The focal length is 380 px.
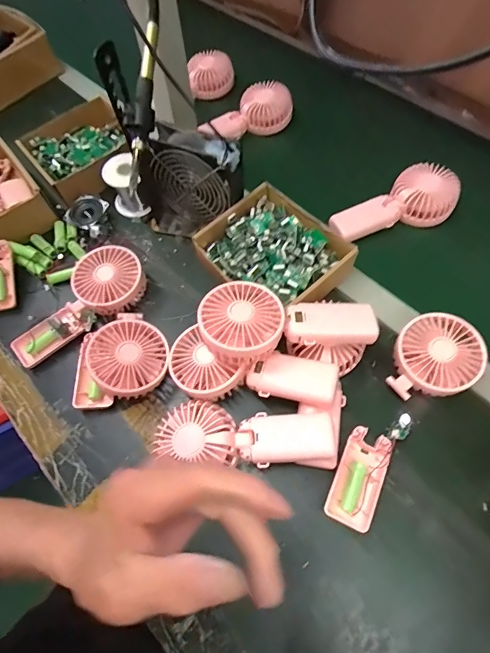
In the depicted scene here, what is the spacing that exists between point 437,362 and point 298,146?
1.942 ft

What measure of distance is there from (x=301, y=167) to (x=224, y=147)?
0.466 m

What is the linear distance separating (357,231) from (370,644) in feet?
1.499

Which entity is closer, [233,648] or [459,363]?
[233,648]

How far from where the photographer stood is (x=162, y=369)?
432mm

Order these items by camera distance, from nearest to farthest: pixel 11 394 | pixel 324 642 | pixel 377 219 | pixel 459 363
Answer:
pixel 324 642 < pixel 459 363 < pixel 11 394 < pixel 377 219

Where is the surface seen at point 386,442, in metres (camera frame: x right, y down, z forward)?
(0.149, 0.122, 0.402)

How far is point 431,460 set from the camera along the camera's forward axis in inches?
15.79

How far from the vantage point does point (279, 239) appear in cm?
49.0

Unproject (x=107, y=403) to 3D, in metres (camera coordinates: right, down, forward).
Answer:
(-0.160, 0.089, 0.444)

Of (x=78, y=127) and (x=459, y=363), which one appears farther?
(x=78, y=127)

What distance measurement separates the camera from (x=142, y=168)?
500 mm

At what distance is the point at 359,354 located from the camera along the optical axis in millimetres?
434

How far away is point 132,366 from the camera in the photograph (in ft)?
1.377

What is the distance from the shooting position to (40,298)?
1.687 ft

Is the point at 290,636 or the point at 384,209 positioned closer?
the point at 290,636

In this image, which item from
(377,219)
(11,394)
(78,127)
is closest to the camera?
(11,394)

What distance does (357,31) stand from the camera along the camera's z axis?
70.1 centimetres

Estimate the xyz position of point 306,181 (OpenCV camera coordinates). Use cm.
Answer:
(14.3, -33.9, 89.1)

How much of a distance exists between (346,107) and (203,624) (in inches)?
33.73

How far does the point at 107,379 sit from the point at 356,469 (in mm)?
276

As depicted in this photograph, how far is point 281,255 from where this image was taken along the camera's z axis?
471mm

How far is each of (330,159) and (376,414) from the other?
64.8 cm
